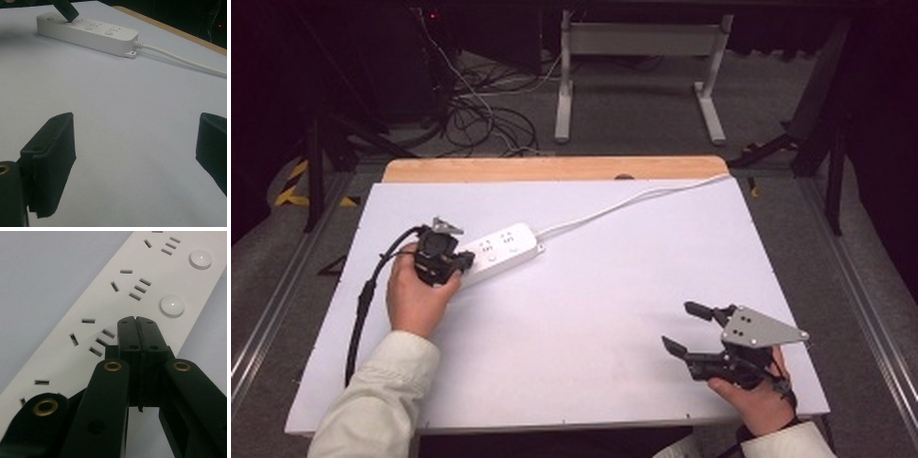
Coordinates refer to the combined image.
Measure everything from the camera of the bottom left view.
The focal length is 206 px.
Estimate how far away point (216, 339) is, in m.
0.155
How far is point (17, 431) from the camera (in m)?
0.053
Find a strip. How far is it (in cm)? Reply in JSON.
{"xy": [77, 316], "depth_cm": 12.7}
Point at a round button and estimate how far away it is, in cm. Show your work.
Pixel: (172, 306)
Edge pixels: (160, 306), (183, 306)
Size in pixels = 183 - 160 = 23 px
Physical size ≈ 1.5 cm
Depth = focal length · physical size / size in pixels = 206 · 1.5 / 23 = 13.4 cm
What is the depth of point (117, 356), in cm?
9.1
